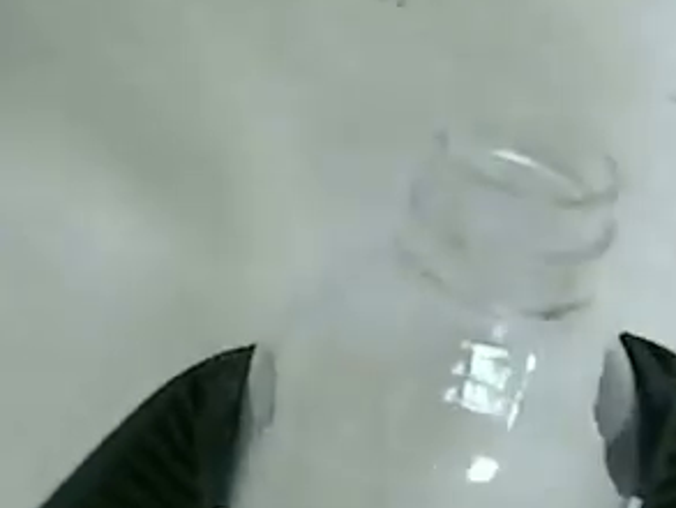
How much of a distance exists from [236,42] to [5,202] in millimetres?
44

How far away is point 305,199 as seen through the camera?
14.2cm

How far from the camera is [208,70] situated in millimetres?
136

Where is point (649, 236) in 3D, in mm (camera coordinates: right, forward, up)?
(41, 133, 2)

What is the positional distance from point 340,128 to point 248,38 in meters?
0.016

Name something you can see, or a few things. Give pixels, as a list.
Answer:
- uncapped held bottle (469, 497)

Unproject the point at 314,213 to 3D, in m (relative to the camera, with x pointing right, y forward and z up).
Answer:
(-0.003, 0.143, 0.005)

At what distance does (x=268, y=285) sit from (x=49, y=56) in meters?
0.041

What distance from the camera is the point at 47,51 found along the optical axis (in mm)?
141

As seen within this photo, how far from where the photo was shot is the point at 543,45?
0.411 feet

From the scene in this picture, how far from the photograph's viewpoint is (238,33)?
0.133 metres

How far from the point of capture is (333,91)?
0.134 m

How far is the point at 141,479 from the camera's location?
10.8cm

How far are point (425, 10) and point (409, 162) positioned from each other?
20 millimetres

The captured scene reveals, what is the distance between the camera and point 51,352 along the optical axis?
16.2cm
